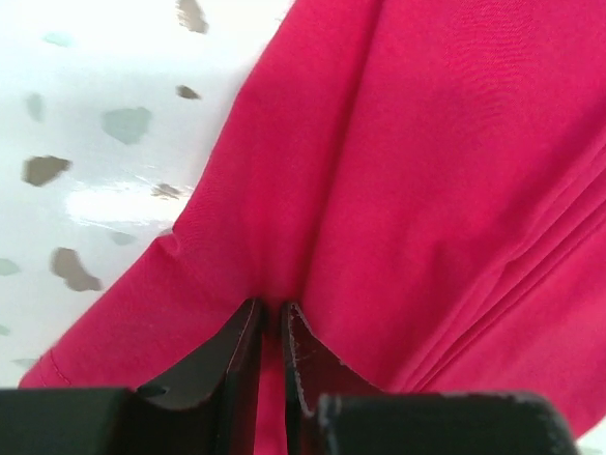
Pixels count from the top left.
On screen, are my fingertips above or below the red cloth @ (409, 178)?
below

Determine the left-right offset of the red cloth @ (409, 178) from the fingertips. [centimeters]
right 4.6 centimeters

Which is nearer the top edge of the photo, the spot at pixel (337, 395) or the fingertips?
the fingertips

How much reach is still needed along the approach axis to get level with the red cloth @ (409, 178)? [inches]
0.9 inches

